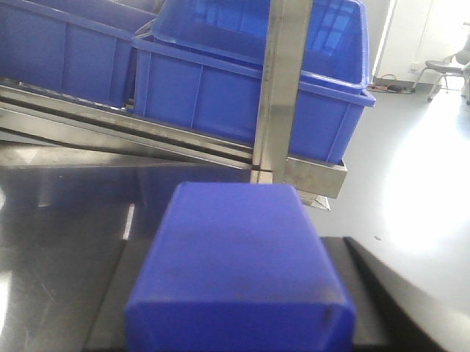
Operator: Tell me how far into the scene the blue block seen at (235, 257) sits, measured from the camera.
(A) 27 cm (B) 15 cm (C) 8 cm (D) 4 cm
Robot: C
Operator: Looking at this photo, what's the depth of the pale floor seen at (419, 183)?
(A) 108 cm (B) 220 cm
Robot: B
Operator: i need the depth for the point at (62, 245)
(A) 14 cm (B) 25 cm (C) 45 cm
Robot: C
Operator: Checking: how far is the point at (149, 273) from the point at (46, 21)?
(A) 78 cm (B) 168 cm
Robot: A
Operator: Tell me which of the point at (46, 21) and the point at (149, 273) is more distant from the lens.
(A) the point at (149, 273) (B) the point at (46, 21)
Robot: B
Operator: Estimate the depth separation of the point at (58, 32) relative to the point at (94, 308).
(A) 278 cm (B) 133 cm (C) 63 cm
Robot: C
